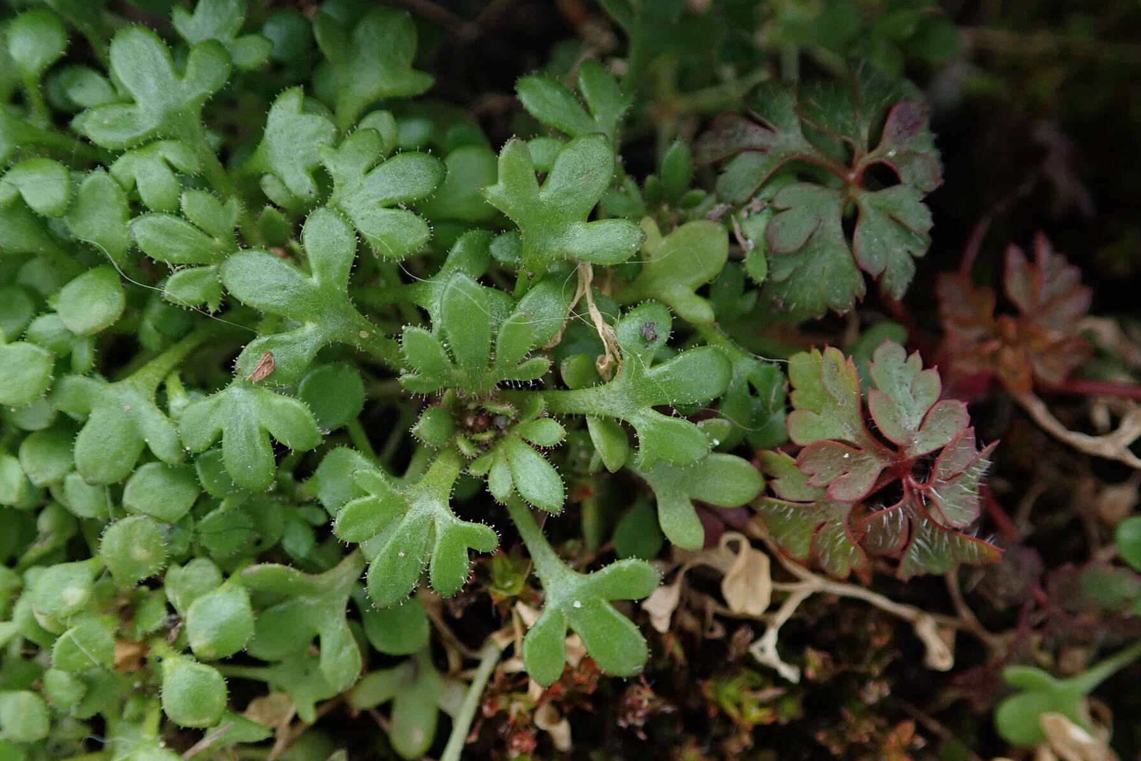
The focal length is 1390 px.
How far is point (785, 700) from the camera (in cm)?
10.9
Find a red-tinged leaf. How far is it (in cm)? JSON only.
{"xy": [833, 186], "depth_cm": 10.2}
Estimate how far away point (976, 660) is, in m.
0.115
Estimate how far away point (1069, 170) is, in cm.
12.6
